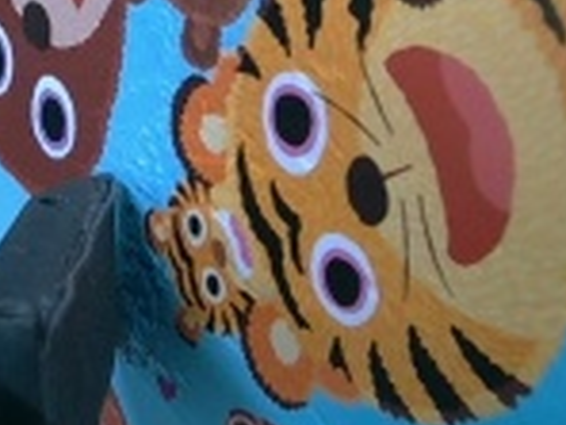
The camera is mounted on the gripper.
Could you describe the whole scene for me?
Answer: A bright blue surface is printed with cartoon animals, seen sideways. A big orange tiger face with black stripes and an open red mouth fills much of the view, with a smaller tiger by its head and part of a brown animal at the upper left. A dark, blocky object juts in from the lower left.
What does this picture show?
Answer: It shows a close, sideways view of cartoon tigers and part of a brown animal on a blue background, with a dark blocky object at the left edge.
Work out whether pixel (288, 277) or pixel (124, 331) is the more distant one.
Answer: pixel (124, 331)
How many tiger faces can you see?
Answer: There are two tiger faces.
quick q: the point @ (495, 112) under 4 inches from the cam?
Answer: yes
